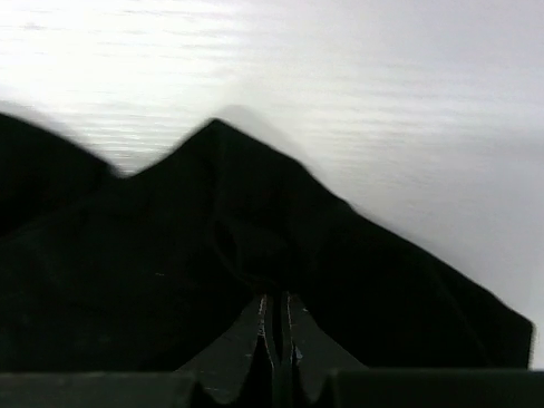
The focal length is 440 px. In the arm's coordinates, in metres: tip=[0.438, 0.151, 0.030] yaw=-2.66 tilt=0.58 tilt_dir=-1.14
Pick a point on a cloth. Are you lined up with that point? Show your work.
Cloth: pixel (65, 265)
Spot straight below the gripper: (275, 290)
Gap right in the image ≈ -0.075 m
Gap up in the image ≈ 0.010 m
Image right, in the arm's axes = (cos(yaw), sin(yaw)) = (cos(-2.66), sin(-2.66)) = (-0.886, -0.463)
Image up, in the arm's axes = (-sin(yaw), cos(yaw)) = (0.463, -0.886)
Move = gap right × image right + gap up × image up = -0.075 × (-0.886, -0.463) + 0.010 × (0.463, -0.886) = (0.071, 0.026) m
Target = tip + move = (0.438, 0.151) + (0.071, 0.026) = (0.509, 0.177) m
Distance to move = √(0.071² + 0.026²) = 0.076 m
Lined up (within 0.02 m)? 0.076 ≥ 0.02, so no
